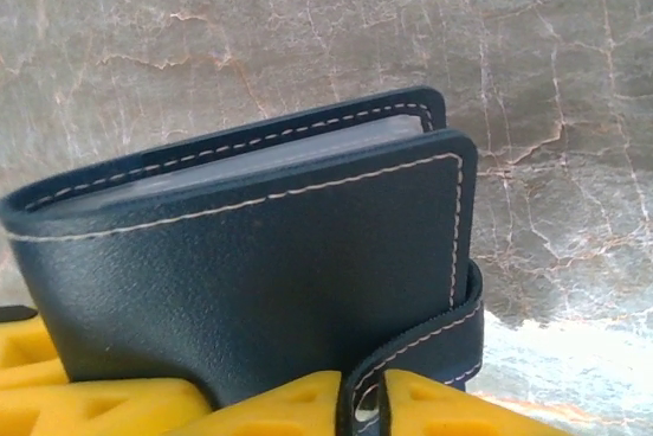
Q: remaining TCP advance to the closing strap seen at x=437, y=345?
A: 6 mm
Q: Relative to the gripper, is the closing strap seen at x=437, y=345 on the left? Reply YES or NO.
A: NO
